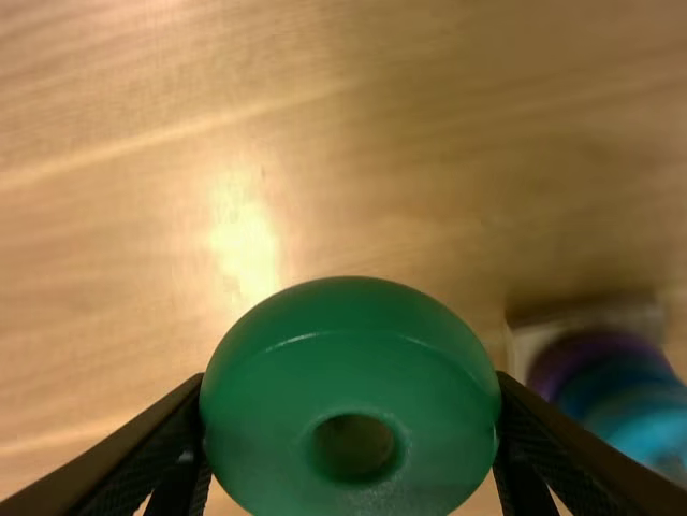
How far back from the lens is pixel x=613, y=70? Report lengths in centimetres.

20.4 centimetres

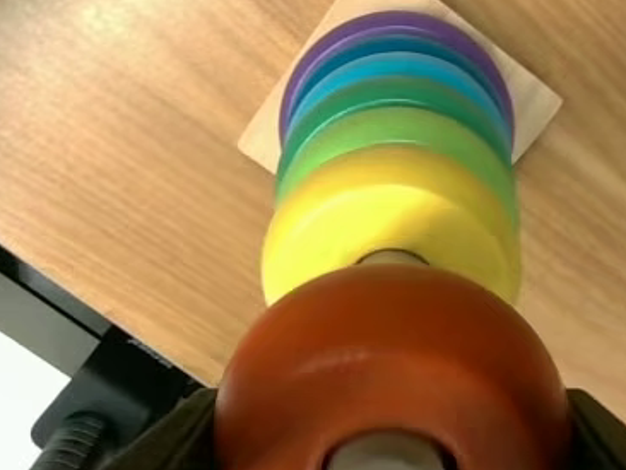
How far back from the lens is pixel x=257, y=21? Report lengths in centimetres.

24.0 centimetres

